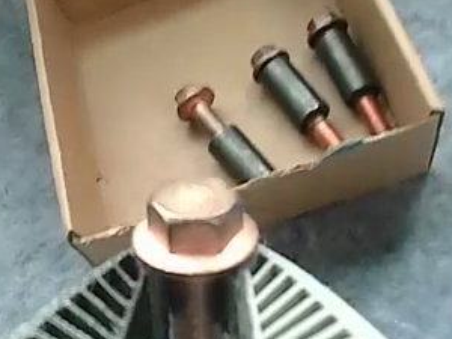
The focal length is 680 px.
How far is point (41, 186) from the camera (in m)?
0.337
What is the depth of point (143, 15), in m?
0.371
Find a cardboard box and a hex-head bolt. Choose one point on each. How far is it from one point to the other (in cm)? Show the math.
Cardboard box: pixel (160, 6), depth ≈ 37.1 cm
Hex-head bolt: pixel (341, 54), depth ≈ 31.4 cm
Gap across the image ≈ 9.4 cm
Depth gap = 37.1 − 31.4 = 5.7 cm
Straight-line distance = √(gap across the image² + depth gap²) = √(9.4² + 5.7²) = 11.0 cm
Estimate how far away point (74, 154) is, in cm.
30.2
